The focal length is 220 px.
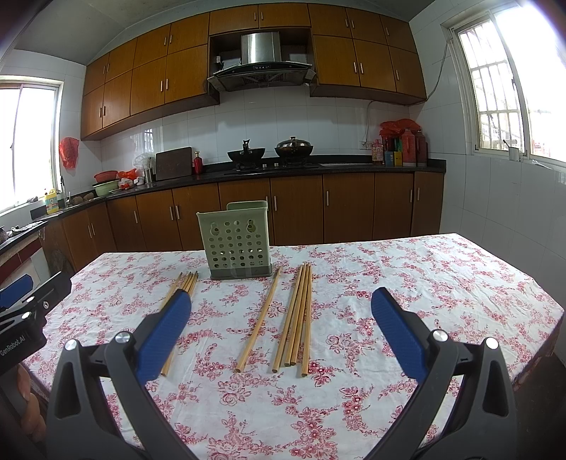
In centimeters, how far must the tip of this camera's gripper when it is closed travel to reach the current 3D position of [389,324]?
6.6

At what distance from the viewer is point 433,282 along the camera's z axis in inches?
13.51

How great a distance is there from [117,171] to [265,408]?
2561mm

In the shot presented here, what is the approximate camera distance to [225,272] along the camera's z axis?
422 millimetres

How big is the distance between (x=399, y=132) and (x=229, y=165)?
164.6 cm

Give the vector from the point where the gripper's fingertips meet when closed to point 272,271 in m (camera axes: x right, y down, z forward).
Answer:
(-0.020, 0.048, 0.318)

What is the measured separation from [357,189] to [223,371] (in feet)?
5.043

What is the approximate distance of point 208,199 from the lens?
1.516 m

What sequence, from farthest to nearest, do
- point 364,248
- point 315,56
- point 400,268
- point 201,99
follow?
point 201,99 → point 315,56 → point 364,248 → point 400,268

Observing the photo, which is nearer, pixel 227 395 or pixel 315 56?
pixel 227 395

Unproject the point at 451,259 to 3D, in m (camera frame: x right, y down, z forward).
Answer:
(0.419, 0.071, 0.414)

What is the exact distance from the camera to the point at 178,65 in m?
1.314

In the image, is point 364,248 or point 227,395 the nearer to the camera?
point 227,395

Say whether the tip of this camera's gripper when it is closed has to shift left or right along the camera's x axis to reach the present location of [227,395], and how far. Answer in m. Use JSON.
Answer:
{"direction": "left", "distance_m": 0.061}

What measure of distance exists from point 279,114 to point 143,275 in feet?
6.193

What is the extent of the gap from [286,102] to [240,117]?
1.510ft

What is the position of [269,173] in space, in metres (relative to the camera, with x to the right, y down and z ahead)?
(-0.086, -0.401, 1.479)

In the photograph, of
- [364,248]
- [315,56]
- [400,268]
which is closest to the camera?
[400,268]

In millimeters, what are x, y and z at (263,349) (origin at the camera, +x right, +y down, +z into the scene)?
(-24, 152, 250)

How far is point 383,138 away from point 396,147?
6.24 inches

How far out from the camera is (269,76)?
1.501 metres

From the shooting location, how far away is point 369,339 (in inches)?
9.71

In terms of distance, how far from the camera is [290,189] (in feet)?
4.998

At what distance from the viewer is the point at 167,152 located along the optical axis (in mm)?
1863

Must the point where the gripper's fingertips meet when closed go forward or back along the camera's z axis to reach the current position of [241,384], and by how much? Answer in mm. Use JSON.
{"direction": "forward", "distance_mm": 67}

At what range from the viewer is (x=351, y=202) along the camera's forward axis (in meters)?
1.565

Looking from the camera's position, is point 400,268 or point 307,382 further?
point 400,268
